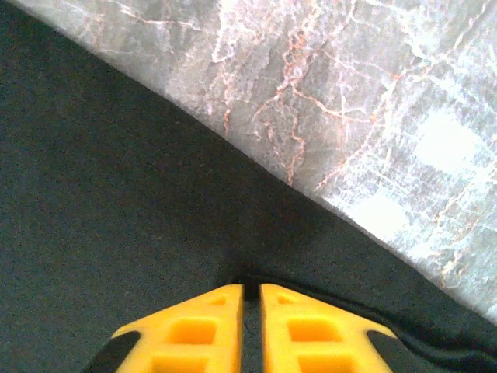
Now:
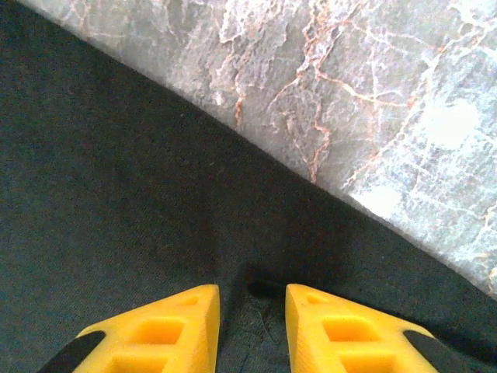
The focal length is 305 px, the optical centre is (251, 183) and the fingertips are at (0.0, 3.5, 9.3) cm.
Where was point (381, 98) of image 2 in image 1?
[348, 114]
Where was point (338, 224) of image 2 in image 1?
[311, 222]
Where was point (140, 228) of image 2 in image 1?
[136, 221]
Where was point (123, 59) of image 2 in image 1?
[129, 72]
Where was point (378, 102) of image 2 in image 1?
[346, 118]
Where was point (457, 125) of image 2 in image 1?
[411, 140]
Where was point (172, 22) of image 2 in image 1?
[172, 43]
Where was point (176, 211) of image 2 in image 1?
[169, 207]
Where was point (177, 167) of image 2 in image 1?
[171, 167]
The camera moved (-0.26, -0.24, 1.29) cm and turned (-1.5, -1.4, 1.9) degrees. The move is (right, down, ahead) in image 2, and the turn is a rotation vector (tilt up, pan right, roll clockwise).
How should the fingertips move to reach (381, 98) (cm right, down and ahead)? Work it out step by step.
In image 1: (348, 114)
Lens distortion: small
Without the rotation = (348, 114) rotated by (1.5, 1.4, -1.9) degrees = (354, 102)
Shift in x = 354 − 381 = -27 px
Pixels from centre = 354 − 251 = 103 px
Depth = (focal length × move right − pixels from centre × move ahead) ÷ shift = (305 × (-0.26) − 103 × 1.29) ÷ (-27) = (-79.3 − 132.87) ÷ (-27) = -212.17 ÷ (-27) = 7.9 cm
Right of the camera = (x − centre x) × depth ÷ focal length = (381 − 251) × 7.9 ÷ 305 = 3.4 cm
Down from the camera = (y − centre y) × depth ÷ focal length = (98 − 183) × 7.9 ÷ 305 = -2.2 cm
From the fingertips = (right, down, depth) − fingertips = (3.4, -2.2, 7.9) − (0.0, 3.5, 9.3) = (3.4, -5.7, -1.4) cm
Is that point where the fingertips would close? no
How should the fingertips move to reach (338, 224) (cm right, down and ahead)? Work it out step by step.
In image 1: (311, 222)
Lens distortion: small
Without the rotation = (311, 222) rotated by (1.5, 1.4, -1.9) degrees = (320, 212)
Shift in x = 320 − 338 = -18 px
Pixels from centre = 320 − 251 = 69 px
Depth = (focal length × move right − pixels from centre × move ahead) ÷ shift = (305 × (-0.26) − 69 × 1.29) ÷ (-18) = (-79.3 − 89.01) ÷ (-18) = -168.31 ÷ (-18) = 9.4 cm
Right of the camera = (x − centre x) × depth ÷ focal length = (338 − 251) × 9.4 ÷ 305 = 2.7 cm
Down from the camera = (y − centre y) × depth ÷ focal length = (224 − 183) × 9.4 ÷ 305 = 1.3 cm
From the fingertips = (right, down, depth) − fingertips = (2.7, 1.3, 9.4) − (0.0, 3.5, 9.3) = (2.7, -2.2, 0.1) cm
Is that point where the fingertips would close? no
